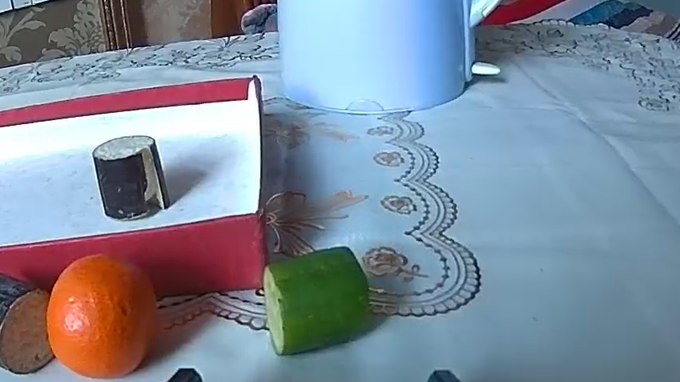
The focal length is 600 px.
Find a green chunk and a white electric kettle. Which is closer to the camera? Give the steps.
Green chunk: pixel (316, 295), depth ~ 19.8 cm
White electric kettle: pixel (379, 6), depth ~ 40.4 cm
Compare the depths: 19.8 < 40.4
Closer to the camera: green chunk
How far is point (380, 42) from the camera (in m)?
0.41
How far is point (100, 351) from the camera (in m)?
0.19
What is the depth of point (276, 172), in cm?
34.2
